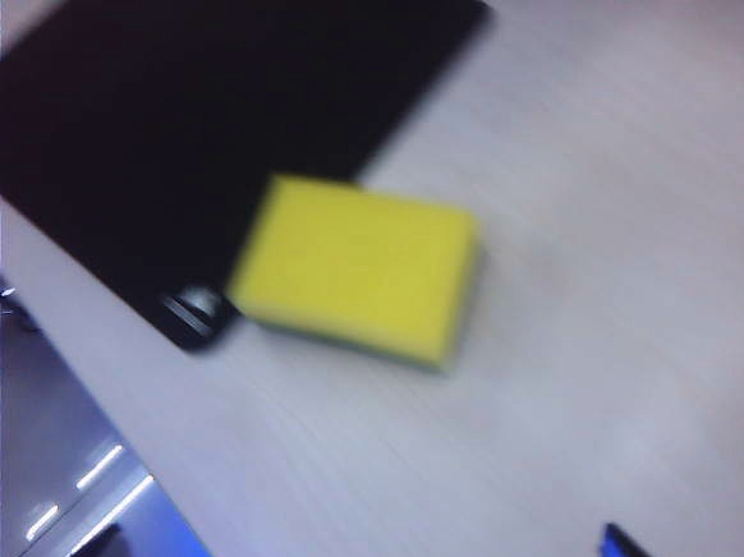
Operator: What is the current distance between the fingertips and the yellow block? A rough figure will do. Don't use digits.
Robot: Seventeen centimetres
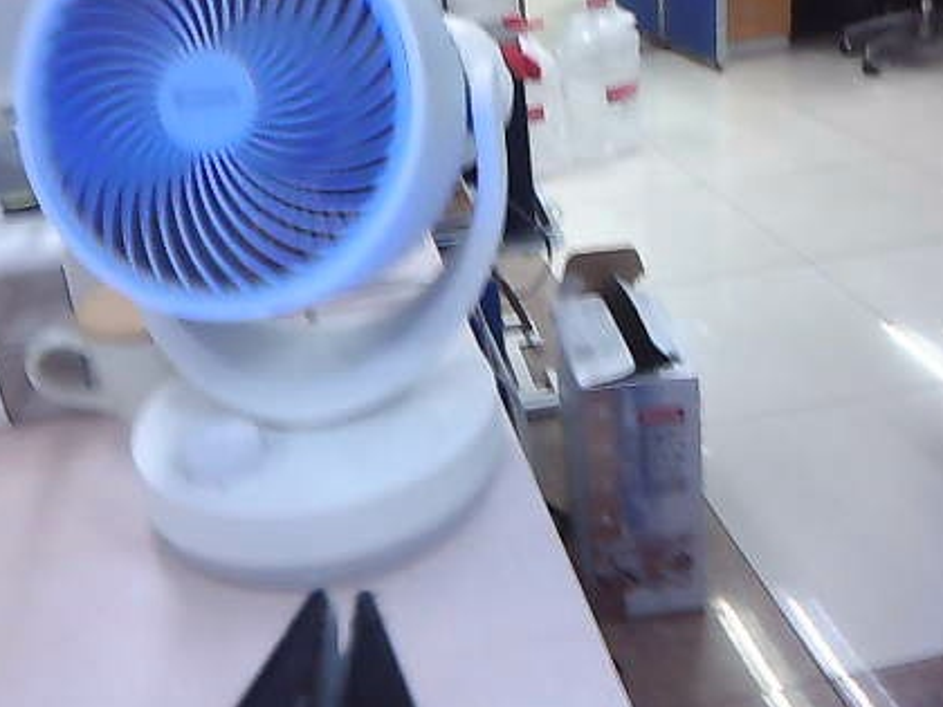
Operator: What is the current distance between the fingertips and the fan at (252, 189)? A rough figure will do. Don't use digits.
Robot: Thirty-seven centimetres
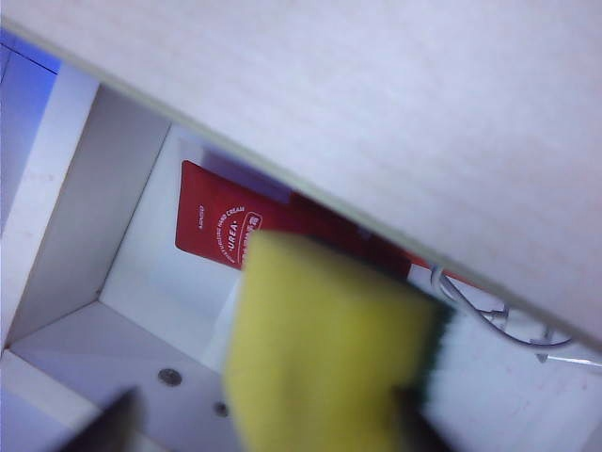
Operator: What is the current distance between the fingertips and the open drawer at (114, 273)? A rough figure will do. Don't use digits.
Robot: Eighteen centimetres
